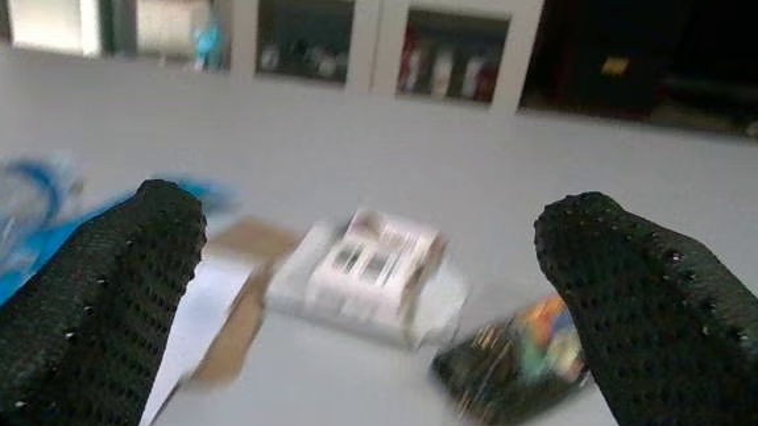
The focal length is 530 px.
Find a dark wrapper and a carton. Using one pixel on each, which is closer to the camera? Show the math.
Dark wrapper: pixel (514, 360), depth: about 26.8 cm
Carton: pixel (369, 263), depth: about 33.4 cm
Comparison: 26.8 < 33.4
Answer: dark wrapper
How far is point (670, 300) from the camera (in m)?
0.07
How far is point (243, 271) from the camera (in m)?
0.33
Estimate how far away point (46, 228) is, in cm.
34.2
